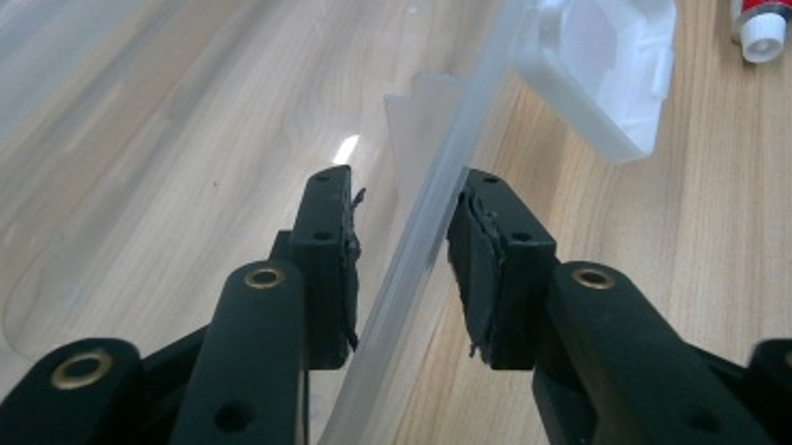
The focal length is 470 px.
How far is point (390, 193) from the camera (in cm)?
20.0
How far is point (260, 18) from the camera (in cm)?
27.0
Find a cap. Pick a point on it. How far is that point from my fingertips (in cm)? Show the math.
Where the fingertips would meet: at (411, 222), depth ≈ 11.2 cm
Cap: at (765, 26), depth ≈ 20.2 cm
Forward = object depth - fingertip depth = 20.2 - 11.2 = 9.0 cm
Right of the fingertips ≈ 16.3 cm
Down from the fingertips ≈ -8.4 cm
Straight-line distance = sqrt(forward^2 + right^2 + down^2) = sqrt(9.0^2 + 16.3^2 + (-8.4)^2) = 20.4 cm
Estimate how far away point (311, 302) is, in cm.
8.3
